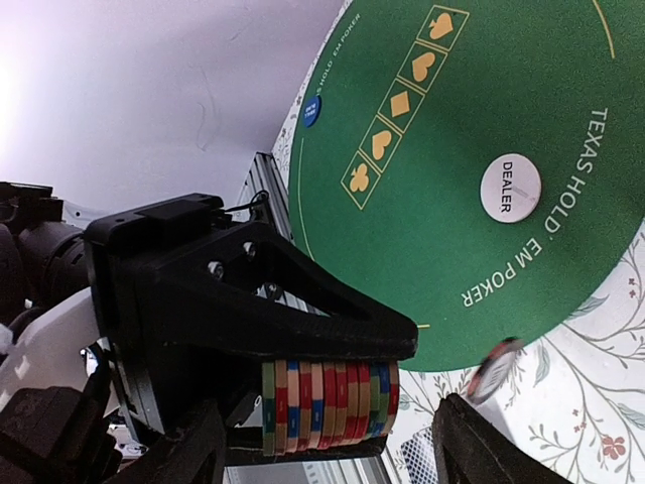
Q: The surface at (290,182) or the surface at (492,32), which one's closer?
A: the surface at (492,32)
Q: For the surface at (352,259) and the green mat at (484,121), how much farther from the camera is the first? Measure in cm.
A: ~12.6 centimeters
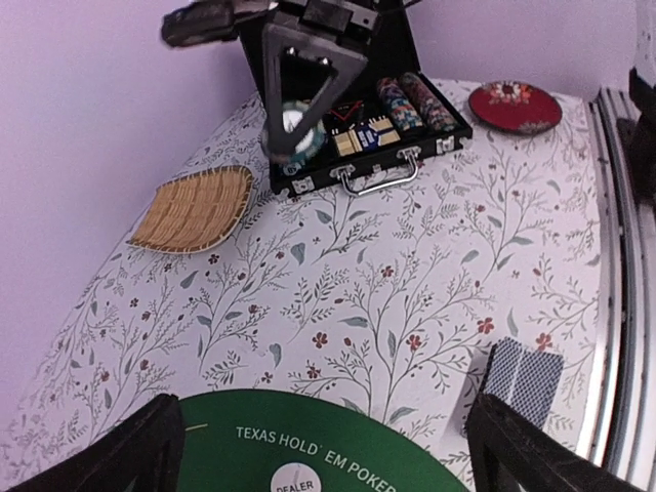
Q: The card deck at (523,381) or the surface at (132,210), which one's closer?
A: the card deck at (523,381)
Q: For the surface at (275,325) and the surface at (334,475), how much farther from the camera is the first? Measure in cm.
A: ~11.4 centimeters
